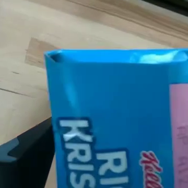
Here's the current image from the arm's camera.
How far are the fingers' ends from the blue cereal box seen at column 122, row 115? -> 51 mm.
